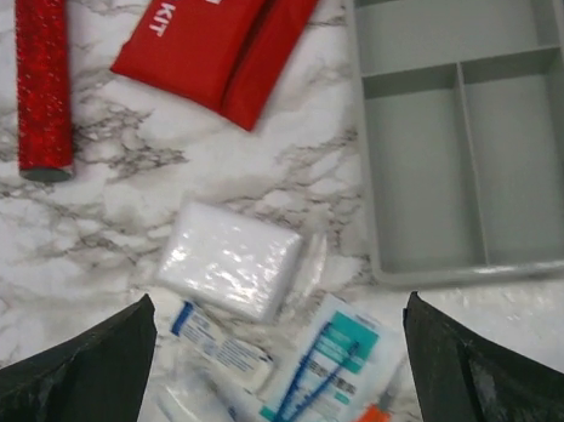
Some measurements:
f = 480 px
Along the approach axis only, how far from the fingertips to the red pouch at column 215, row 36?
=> 27.8 cm
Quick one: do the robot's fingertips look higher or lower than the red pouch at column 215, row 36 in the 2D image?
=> Lower
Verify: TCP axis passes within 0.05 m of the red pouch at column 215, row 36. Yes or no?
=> No
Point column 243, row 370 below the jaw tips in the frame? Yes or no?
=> Yes
